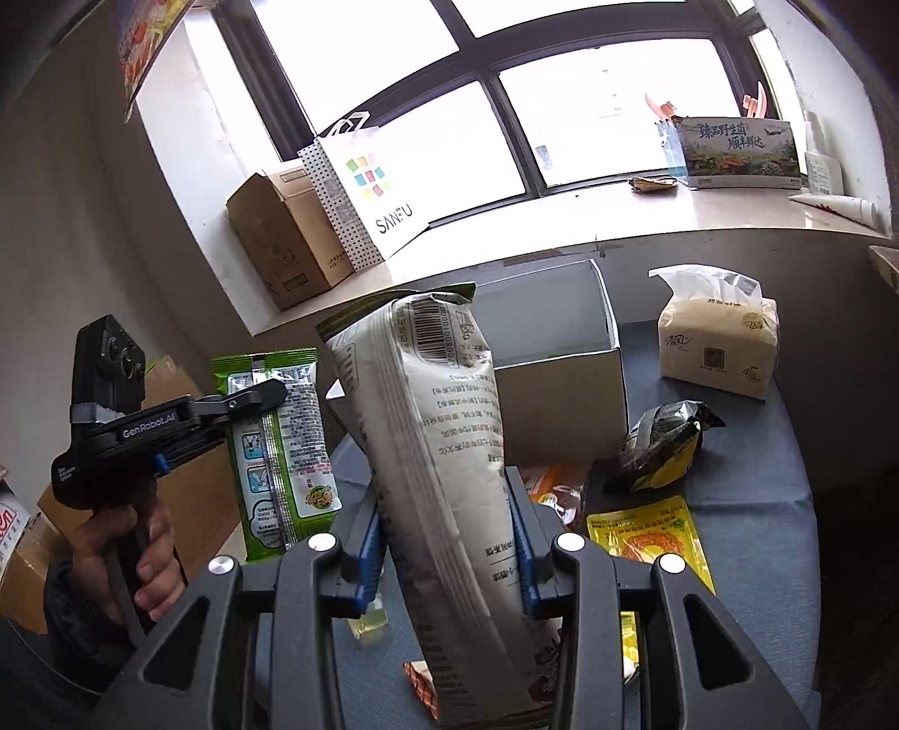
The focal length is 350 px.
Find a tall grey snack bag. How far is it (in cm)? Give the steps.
Pixel: (443, 449)
Endpoints: (387, 534), (509, 497)
Size in the image = sqrt((509 - 387)^2 + (534 - 497)^2) = 127 px
True size ≈ 3.6 cm
Distance from the camera = focal length * true size / size in the image = 350 * 3.6 / 127 = 9.9 cm
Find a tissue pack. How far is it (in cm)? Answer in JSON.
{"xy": [718, 342], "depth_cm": 25.4}
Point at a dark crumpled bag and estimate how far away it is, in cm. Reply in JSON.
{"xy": [663, 438], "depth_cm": 21.9}
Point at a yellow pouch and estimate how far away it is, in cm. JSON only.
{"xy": [645, 539], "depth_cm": 20.7}
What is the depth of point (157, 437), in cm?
14.2
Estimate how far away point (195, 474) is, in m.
0.745
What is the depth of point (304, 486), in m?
0.224
